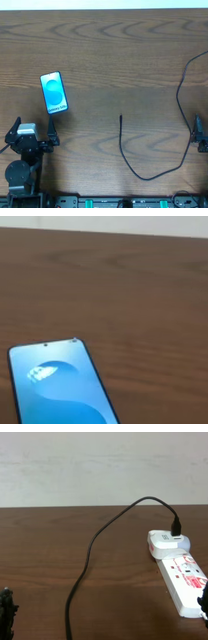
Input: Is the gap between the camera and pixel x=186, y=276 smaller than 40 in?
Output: yep
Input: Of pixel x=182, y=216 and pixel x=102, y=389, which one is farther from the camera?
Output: pixel x=182, y=216
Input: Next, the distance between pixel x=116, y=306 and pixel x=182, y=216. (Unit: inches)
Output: 9.8
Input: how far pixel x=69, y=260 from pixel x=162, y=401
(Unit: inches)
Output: 10.3
